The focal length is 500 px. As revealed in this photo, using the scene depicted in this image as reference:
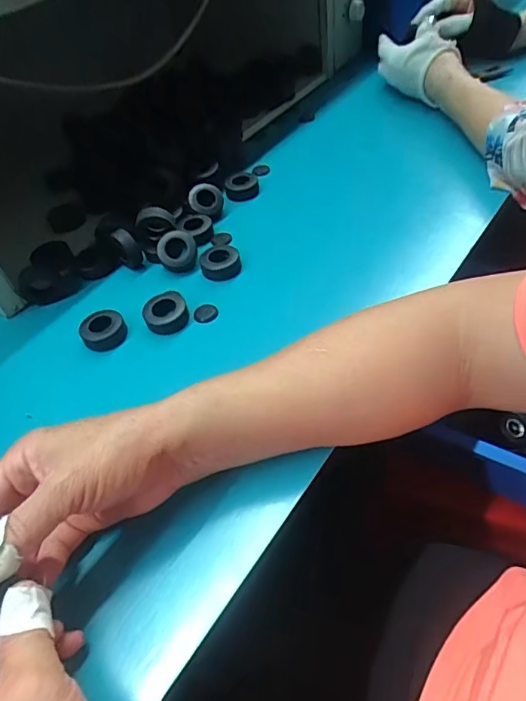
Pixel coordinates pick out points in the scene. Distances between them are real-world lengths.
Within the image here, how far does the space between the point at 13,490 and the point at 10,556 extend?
0.048 metres

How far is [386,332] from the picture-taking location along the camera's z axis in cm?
29.9

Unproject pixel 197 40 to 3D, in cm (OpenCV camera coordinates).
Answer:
(-12.3, -58.7, 94.2)

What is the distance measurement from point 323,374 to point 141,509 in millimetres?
133

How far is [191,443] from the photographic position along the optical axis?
0.922 feet

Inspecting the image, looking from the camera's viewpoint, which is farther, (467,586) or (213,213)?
(213,213)

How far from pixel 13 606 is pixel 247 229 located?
0.556m

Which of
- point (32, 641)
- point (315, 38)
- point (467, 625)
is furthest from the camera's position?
point (315, 38)

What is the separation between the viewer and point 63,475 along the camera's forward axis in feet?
0.825

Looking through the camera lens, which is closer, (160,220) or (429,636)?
(429,636)

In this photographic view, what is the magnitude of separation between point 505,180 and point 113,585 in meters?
0.496

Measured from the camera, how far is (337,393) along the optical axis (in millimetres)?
295

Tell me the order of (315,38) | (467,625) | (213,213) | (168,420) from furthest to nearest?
(315,38), (213,213), (467,625), (168,420)

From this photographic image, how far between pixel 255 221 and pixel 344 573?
1.509 ft

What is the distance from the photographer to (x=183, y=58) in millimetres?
977

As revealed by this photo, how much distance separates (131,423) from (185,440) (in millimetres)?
31

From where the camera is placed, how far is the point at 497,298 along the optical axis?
0.298m

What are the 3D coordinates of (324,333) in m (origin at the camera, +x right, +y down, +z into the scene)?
(0.038, -0.011, 0.310)

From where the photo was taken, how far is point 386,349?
11.74 inches

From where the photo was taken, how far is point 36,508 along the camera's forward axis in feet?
0.809

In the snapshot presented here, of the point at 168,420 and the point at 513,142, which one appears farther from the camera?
the point at 513,142

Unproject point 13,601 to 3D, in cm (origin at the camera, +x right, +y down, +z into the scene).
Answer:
(-11.9, 12.0, 23.8)

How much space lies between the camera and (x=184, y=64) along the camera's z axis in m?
0.981
